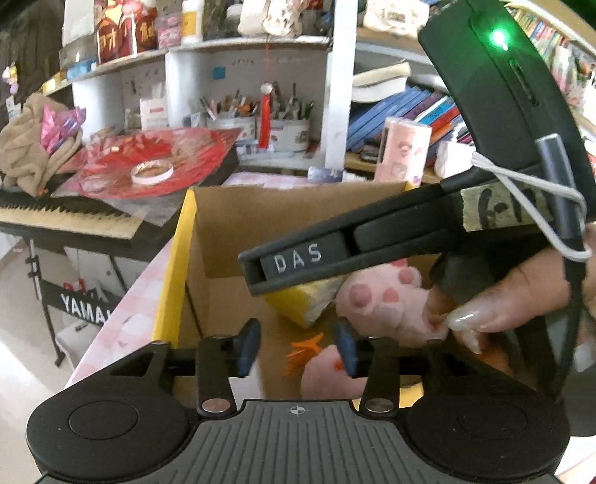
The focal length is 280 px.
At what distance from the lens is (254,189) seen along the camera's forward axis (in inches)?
10.30

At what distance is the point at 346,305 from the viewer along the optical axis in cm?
22.7

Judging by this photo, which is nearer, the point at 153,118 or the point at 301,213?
the point at 301,213

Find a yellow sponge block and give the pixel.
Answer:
(302, 302)

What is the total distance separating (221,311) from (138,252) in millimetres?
200

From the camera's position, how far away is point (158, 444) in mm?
43

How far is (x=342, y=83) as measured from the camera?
448 millimetres

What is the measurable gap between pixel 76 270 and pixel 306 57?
4.267 feet

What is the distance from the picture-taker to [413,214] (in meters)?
0.098

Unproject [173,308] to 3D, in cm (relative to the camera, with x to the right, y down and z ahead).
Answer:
(-7.2, 3.0, 14.7)

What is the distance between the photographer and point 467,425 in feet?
0.150

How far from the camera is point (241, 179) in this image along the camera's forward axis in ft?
1.832

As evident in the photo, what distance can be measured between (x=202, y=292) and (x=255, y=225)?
0.086m

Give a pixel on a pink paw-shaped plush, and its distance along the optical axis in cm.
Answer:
(387,302), 22.2 cm

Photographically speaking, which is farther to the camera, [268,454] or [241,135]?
[241,135]

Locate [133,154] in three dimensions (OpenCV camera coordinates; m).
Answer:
(-0.352, -0.218, 0.488)

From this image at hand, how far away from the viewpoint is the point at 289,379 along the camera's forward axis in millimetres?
225

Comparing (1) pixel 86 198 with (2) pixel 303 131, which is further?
(2) pixel 303 131

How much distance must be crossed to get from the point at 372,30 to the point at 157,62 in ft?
2.379
